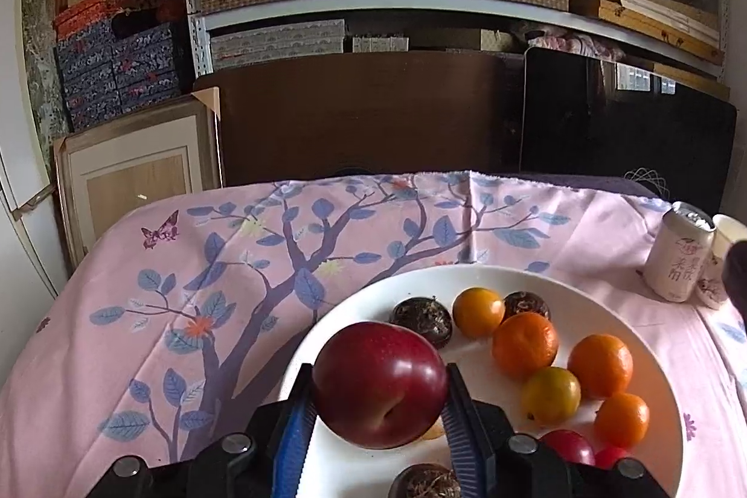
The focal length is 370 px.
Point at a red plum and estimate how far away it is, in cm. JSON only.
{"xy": [381, 394], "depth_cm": 9.4}
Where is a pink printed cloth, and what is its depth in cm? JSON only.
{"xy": [238, 272], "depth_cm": 34.4}
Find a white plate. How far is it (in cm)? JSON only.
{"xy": [662, 381], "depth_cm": 19.3}
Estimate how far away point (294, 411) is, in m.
0.09
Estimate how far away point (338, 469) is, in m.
0.19
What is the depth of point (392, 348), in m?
0.10
